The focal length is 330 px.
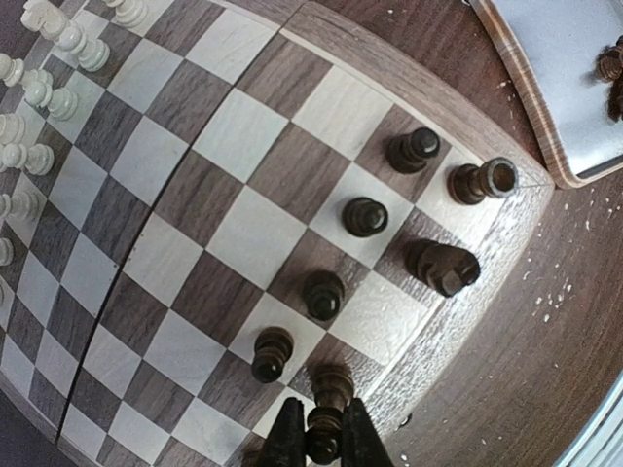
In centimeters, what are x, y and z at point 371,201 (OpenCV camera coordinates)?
(1.7, -1.4, 10.8)

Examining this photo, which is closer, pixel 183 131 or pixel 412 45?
pixel 183 131

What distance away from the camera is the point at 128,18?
112 mm

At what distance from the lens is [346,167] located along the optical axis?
0.407 feet

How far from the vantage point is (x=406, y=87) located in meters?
0.12

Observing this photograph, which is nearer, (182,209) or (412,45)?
(182,209)

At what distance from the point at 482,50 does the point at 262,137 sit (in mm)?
132

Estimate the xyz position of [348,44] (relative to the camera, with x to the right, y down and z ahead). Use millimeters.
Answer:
(12, -84, 120)

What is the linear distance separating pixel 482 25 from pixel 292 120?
0.429 feet

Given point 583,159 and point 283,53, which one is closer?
point 283,53

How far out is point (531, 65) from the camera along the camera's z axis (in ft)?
0.47

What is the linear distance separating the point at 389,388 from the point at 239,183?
0.11m

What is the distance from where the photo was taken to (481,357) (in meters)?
0.15

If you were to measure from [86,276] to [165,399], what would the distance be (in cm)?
6.8

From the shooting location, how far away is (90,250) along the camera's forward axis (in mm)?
125

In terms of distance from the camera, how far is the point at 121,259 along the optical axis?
126 millimetres

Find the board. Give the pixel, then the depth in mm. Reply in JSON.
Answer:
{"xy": [243, 233], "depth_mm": 125}

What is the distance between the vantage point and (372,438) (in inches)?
2.70
